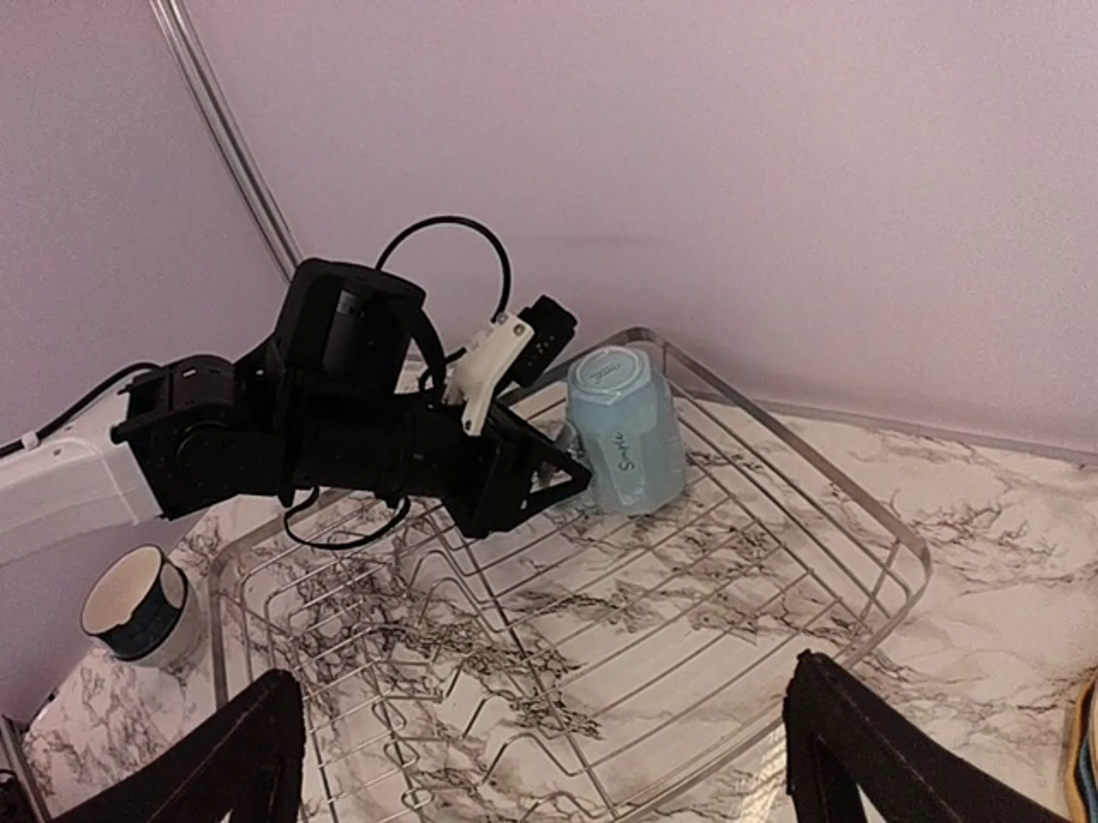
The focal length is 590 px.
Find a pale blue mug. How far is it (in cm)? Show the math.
Position in the image: (620, 415)
Endpoints: (578, 441), (677, 419)
Apparent size = sqrt((677 - 578)^2 + (441 - 419)^2) = 101 px
True size ≈ 7.3 cm
Distance = focal length * true size / apparent size = 590 * 7.3 / 101 = 42.6 cm
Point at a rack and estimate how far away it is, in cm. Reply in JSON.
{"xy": [570, 667], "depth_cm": 38.8}
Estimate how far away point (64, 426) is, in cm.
24.1
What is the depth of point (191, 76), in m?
0.59
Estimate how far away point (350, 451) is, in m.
0.30
